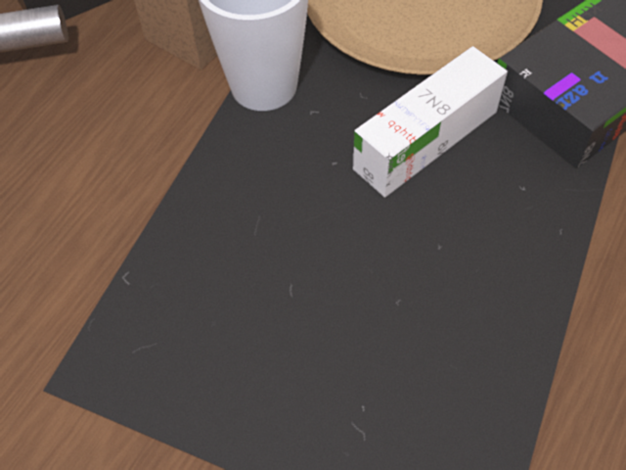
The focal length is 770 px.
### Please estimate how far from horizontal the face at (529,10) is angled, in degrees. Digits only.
30

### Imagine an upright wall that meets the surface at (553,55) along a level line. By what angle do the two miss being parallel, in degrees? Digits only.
90

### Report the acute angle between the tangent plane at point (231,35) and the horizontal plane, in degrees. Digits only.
84

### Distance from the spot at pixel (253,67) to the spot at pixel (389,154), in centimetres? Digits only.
8.8

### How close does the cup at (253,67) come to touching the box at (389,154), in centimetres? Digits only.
5.6

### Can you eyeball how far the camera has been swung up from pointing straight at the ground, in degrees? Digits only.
32

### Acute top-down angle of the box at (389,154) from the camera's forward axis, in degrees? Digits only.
51

